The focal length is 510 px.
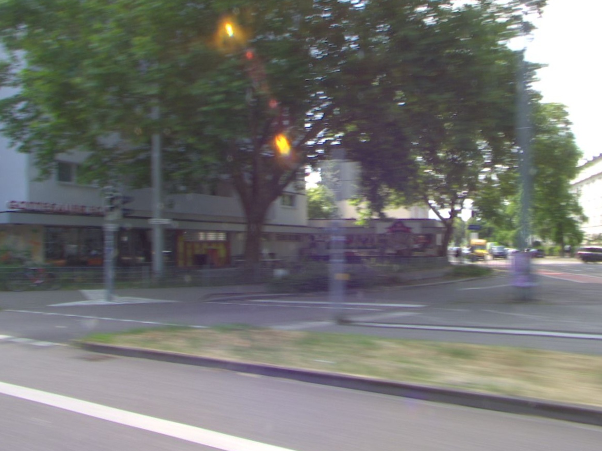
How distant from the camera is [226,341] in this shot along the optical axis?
8192 mm

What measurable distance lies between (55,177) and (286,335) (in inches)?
977

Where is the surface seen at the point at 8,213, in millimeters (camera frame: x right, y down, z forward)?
(-13959, -490, 25613)

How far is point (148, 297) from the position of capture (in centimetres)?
1726

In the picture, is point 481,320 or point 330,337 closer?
point 330,337

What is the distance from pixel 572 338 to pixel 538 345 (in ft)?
2.85

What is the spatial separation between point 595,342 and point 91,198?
29.2 metres

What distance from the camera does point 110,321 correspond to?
1169cm

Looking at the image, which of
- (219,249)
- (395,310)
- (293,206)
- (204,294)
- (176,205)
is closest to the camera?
(395,310)

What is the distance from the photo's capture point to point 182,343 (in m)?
7.98

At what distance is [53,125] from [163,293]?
648cm

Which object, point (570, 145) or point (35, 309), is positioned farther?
point (570, 145)

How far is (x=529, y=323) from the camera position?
9195 millimetres

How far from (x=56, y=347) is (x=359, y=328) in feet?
17.2

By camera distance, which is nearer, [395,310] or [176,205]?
[395,310]

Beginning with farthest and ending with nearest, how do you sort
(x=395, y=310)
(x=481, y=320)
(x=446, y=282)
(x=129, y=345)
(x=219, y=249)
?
(x=219, y=249)
(x=446, y=282)
(x=395, y=310)
(x=481, y=320)
(x=129, y=345)

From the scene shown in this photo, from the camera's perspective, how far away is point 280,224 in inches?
1807

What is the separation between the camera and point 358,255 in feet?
159

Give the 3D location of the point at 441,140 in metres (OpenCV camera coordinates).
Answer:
(5.77, -3.35, 20.43)

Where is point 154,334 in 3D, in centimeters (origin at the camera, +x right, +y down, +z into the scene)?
(-247, 179, 877)

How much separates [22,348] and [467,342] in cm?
717

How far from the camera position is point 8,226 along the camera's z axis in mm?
29227

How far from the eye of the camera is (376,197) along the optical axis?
29311 millimetres
